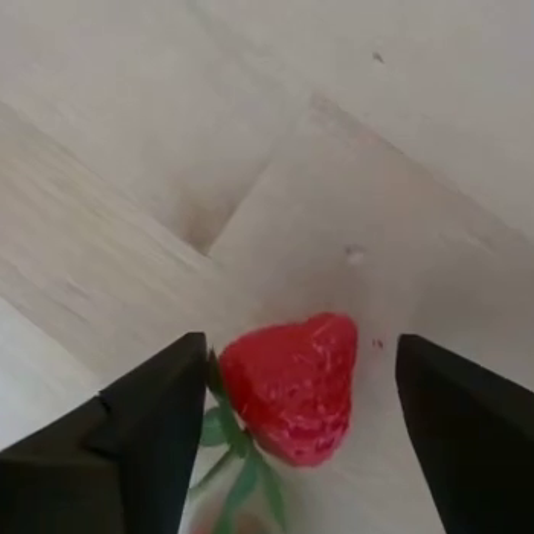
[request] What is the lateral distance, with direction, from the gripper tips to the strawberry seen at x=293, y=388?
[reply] For the strawberry seen at x=293, y=388: 4 mm left.
